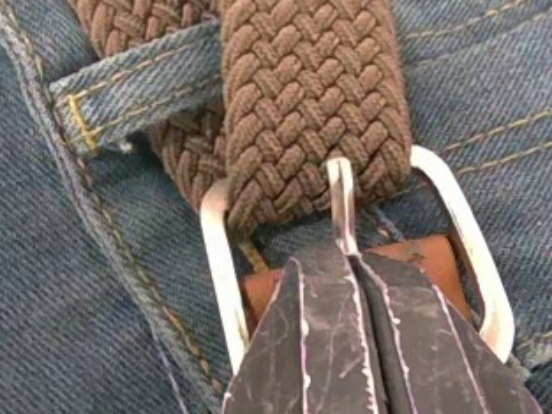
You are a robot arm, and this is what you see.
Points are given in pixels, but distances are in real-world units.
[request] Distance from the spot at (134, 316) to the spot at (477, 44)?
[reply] ~0.076 m
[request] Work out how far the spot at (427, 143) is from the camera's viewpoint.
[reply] ~0.115 m
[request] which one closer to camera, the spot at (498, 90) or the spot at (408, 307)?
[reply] The spot at (408, 307)
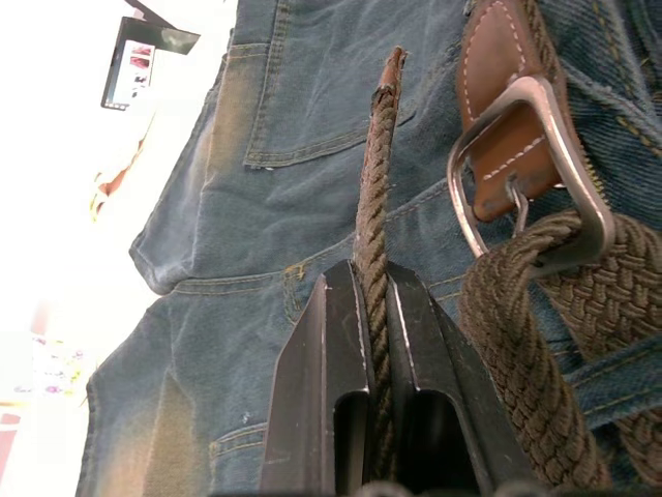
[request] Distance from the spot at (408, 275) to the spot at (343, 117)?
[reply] ~0.203 m
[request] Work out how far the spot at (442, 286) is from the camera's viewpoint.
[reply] ~0.152 m
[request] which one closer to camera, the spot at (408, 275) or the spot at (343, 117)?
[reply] The spot at (408, 275)
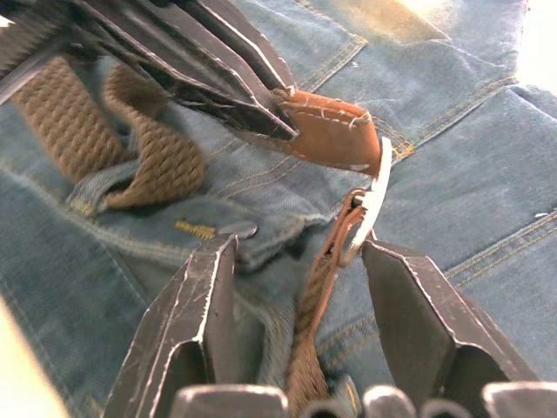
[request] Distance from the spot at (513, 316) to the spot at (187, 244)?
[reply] ~0.162 m
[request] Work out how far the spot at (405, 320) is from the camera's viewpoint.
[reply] ~0.070 m
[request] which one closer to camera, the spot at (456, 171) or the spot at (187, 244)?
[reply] The spot at (187, 244)
